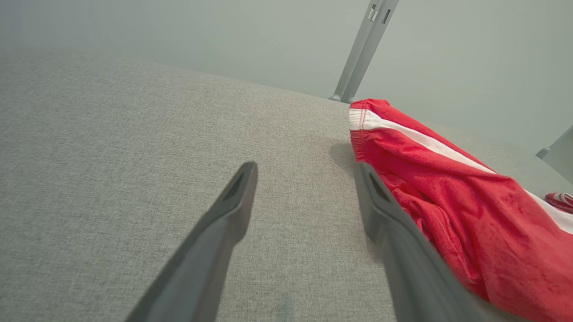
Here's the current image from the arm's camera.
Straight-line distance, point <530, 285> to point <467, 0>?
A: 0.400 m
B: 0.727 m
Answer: B: 0.727 m
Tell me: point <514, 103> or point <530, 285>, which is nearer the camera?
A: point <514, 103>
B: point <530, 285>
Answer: B: point <530, 285>
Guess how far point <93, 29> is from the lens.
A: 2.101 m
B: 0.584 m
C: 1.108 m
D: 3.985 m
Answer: B: 0.584 m
